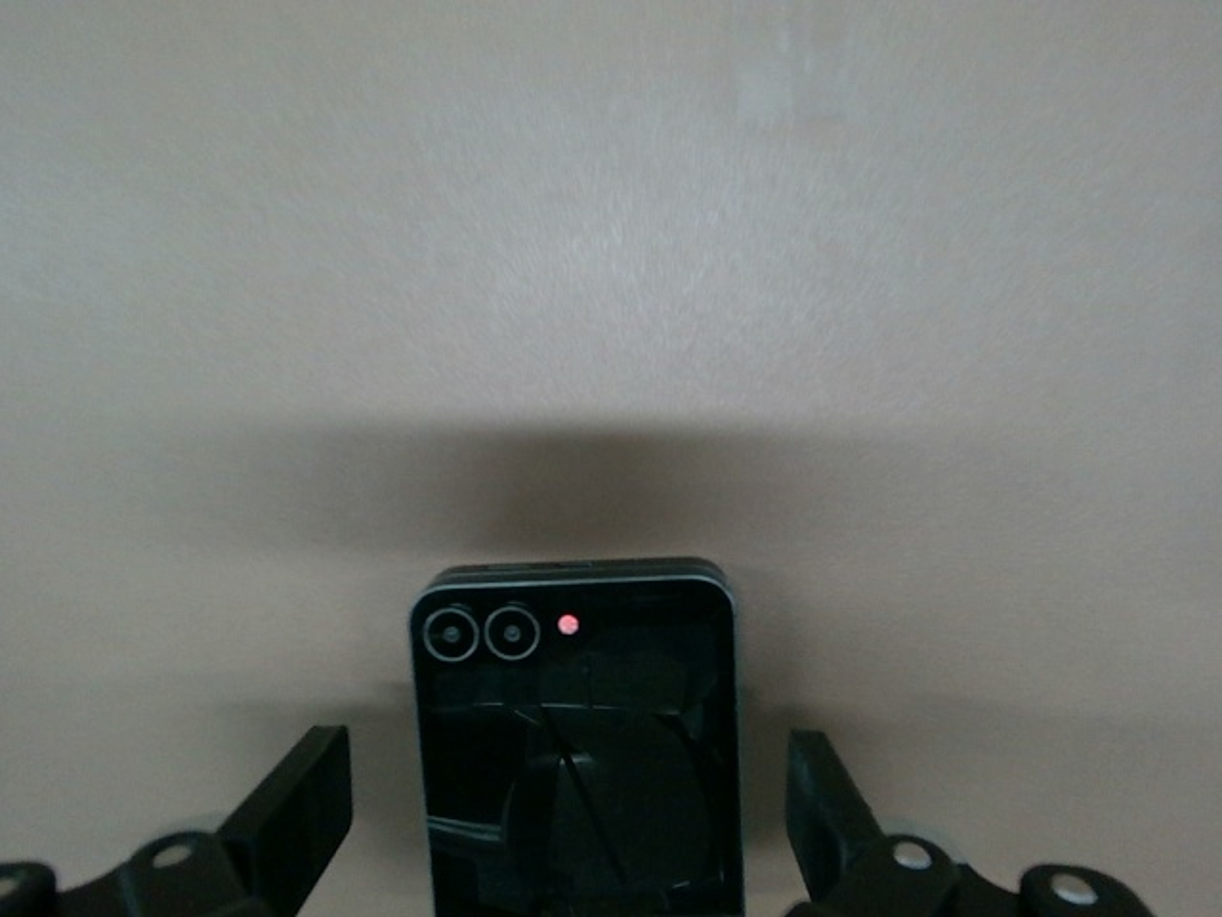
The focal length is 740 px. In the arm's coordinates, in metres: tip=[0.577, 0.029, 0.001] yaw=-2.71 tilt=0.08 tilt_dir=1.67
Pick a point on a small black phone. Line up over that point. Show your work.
Small black phone: at (577, 746)
Spot straight below the gripper: (570, 746)
Error right in the image ≈ 0.003 m
Error up in the image ≈ 0.012 m
Image right, in the arm's axes = (cos(yaw), sin(yaw)) = (cos(-2.71), sin(-2.71)) = (-0.908, -0.418)
Image up, in the arm's axes = (-sin(yaw), cos(yaw)) = (0.418, -0.908)
Move = error right × image right + error up × image up = 0.003 × (-0.908, -0.418) + 0.012 × (0.418, -0.908) = (0.002, -0.012) m
Target = tip + move = (0.577, 0.029) + (0.002, -0.012) = (0.579, 0.017) m
Distance to move = √(0.002² + (-0.012)²) = 0.012 m
Lined up to begin with (within 0.02 m)? 0.012 < 0.02, so yes
